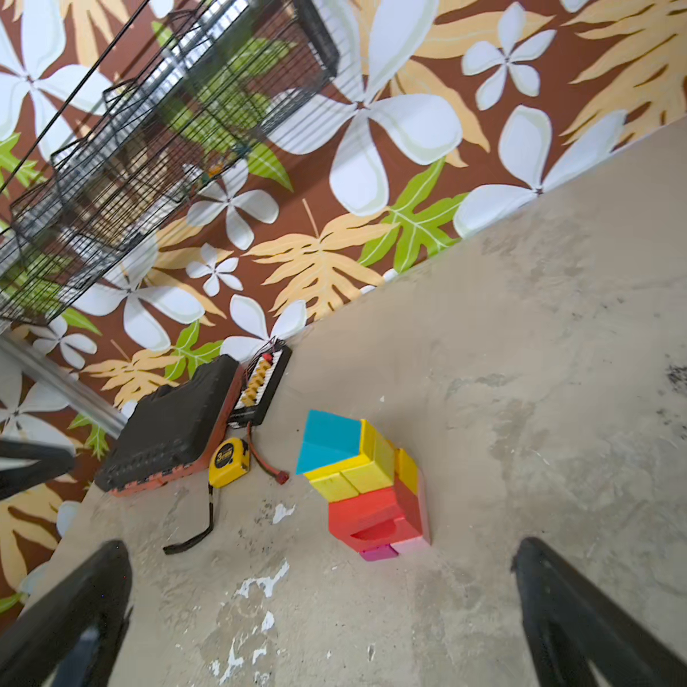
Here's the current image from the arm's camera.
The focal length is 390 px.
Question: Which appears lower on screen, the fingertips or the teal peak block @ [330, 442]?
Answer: the fingertips

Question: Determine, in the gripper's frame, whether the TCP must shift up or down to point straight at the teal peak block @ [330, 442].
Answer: down

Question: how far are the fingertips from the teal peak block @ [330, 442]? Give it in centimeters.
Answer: 18.1cm

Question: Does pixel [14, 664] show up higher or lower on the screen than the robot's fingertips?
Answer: lower

